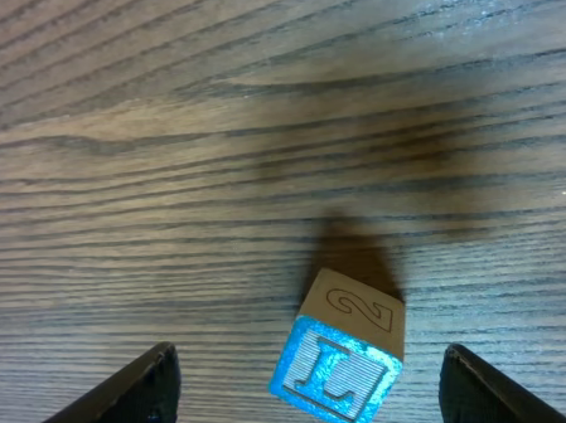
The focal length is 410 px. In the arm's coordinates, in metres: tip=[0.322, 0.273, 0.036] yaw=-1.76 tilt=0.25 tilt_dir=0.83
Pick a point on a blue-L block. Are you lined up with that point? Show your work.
Blue-L block: pixel (334, 375)
Going straight down, the gripper lands at: (317, 335)
Error right in the picture ~ 0.004 m
Error up in the picture ~ -0.011 m
Picture right, in the arm's axes = (cos(yaw), sin(yaw)) = (cos(-1.76), sin(-1.76)) = (-0.188, -0.982)
Picture up, in the arm's axes = (-sin(yaw), cos(yaw)) = (0.982, -0.188)
Move = error right * picture right + error up * picture up = 0.004 * (-0.188, -0.982) + (-0.011) * (0.982, -0.188) = (-0.012, -0.002) m
New position = tip + move = (0.322, 0.273) + (-0.012, -0.002) = (0.310, 0.271) m
Length of the move = sqrt((-0.012)**2 + (-0.002)**2) = 0.012 m
Lined up (within 0.02 m)? 0.012 < 0.02, so yes
